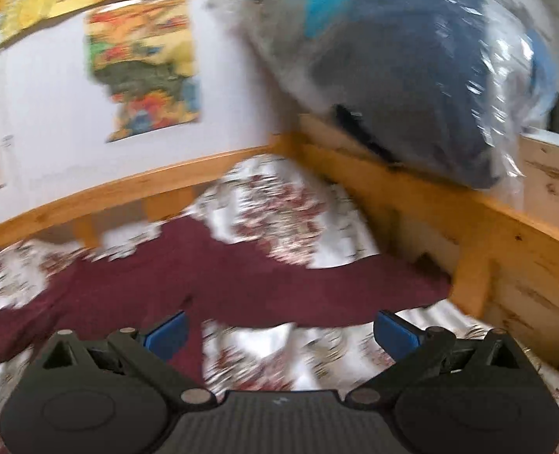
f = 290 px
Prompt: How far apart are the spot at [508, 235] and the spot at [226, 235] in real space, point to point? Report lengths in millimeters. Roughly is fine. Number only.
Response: 402

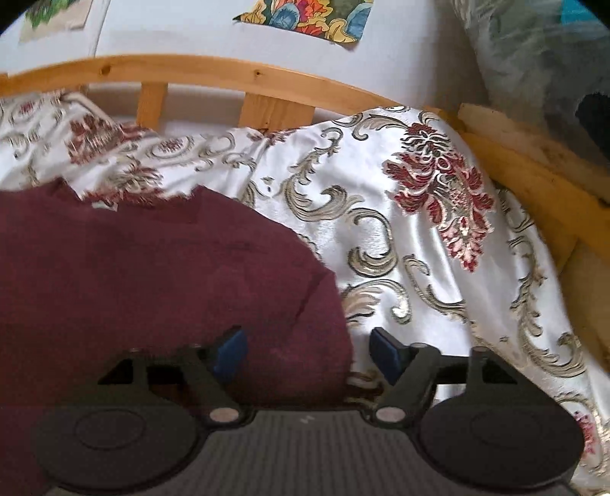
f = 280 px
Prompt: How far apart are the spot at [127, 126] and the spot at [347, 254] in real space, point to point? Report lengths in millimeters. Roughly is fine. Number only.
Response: 421

